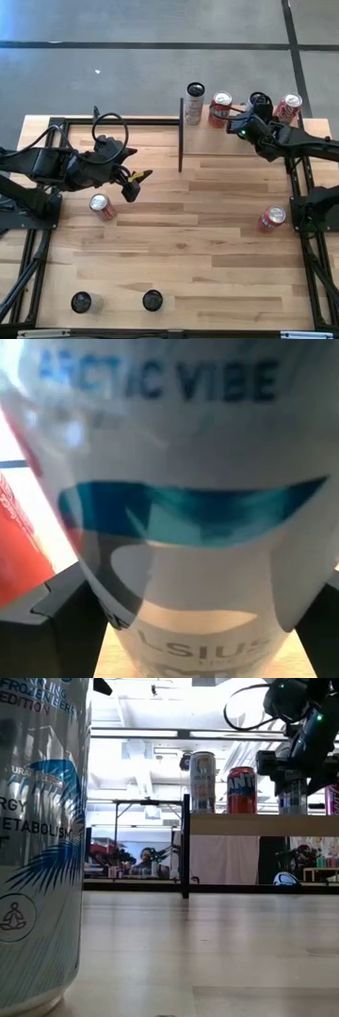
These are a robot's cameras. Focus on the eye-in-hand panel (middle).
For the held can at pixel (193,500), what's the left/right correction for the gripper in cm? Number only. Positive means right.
-0.8

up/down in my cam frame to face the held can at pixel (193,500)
up

